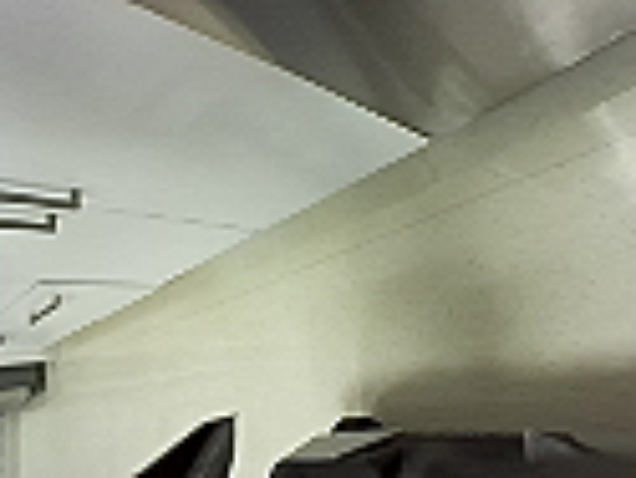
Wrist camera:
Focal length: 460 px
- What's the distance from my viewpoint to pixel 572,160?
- Roughly 74.7 centimetres
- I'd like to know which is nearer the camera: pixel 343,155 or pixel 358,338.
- Pixel 343,155
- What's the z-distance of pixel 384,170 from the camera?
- Roughly 98.7 centimetres
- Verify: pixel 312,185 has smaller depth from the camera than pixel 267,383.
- Yep
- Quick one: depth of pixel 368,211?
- Roughly 100.4 centimetres
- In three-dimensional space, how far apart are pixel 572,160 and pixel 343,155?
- Roughly 36.9 centimetres
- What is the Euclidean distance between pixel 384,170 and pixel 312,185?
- Roughly 18.4 centimetres
